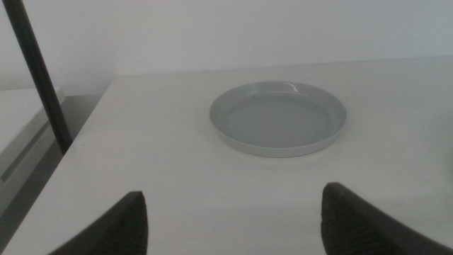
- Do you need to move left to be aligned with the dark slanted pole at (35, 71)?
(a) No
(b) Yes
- b
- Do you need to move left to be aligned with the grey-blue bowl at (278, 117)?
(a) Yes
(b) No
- b
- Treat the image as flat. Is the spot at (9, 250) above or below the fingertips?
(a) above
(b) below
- b
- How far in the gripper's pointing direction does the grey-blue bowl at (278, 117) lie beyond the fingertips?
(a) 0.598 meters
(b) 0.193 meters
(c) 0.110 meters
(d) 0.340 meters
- d
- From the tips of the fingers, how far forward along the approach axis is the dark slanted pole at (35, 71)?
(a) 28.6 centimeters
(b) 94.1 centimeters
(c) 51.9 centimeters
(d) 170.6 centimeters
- a
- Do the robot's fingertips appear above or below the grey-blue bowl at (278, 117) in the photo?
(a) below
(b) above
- a
